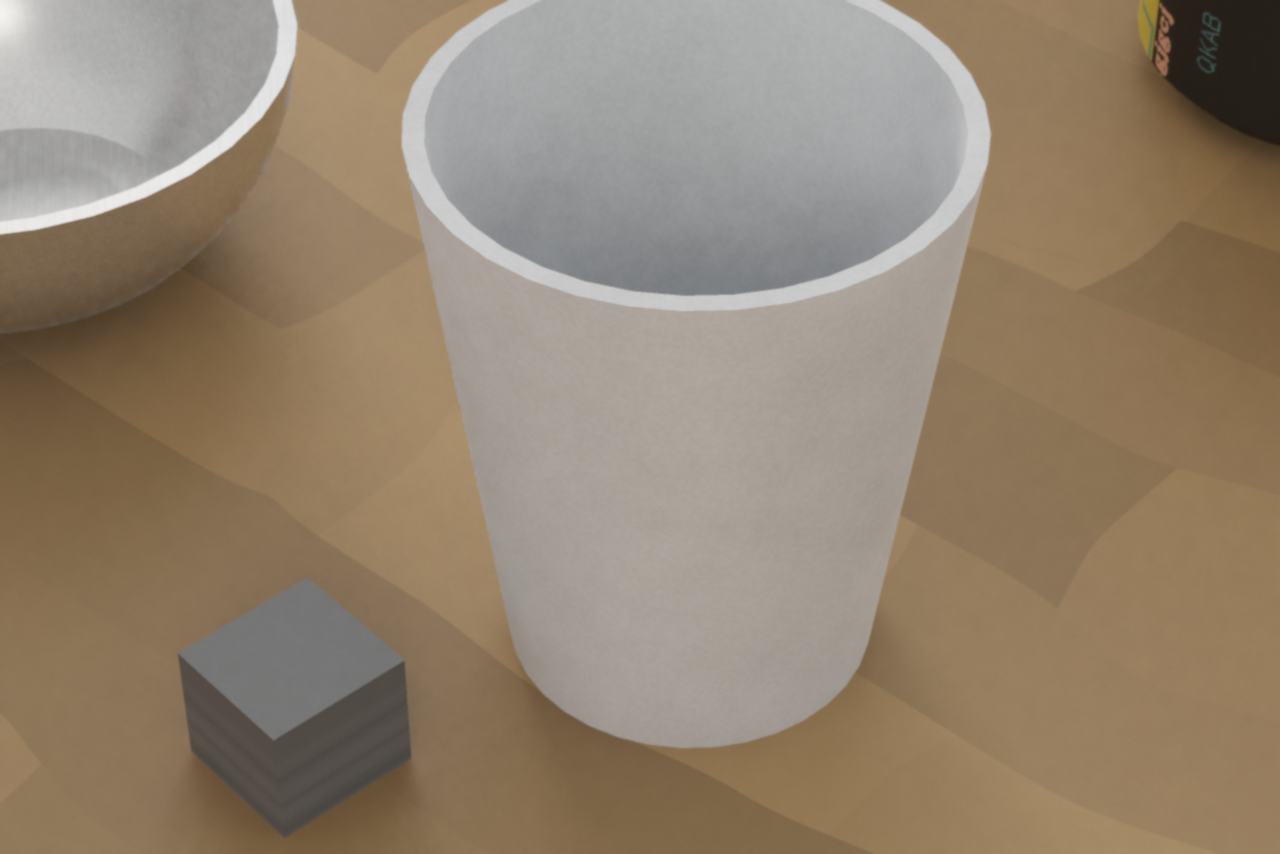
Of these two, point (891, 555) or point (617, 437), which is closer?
point (617, 437)

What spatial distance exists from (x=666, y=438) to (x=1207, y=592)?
11.7 centimetres

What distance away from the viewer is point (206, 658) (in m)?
0.465

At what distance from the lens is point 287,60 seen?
1.770 feet

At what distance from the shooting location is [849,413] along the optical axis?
433 mm

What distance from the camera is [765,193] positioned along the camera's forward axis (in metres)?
0.484

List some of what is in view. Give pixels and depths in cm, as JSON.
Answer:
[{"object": "block", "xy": [296, 706], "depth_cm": 45.7}]

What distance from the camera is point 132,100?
58.6 centimetres

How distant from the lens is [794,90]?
1.550ft

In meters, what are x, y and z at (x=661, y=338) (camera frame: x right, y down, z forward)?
(0.003, -0.011, 0.413)

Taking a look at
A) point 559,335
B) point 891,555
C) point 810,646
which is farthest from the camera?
point 891,555

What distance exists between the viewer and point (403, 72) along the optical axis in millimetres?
609

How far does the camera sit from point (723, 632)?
1.505 ft

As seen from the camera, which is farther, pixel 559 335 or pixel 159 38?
pixel 159 38

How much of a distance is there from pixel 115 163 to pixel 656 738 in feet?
0.553

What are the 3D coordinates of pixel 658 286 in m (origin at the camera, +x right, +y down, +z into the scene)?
(0.003, -0.021, 0.495)

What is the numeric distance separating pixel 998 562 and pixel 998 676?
0.025 m

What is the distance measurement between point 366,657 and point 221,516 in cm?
6.2
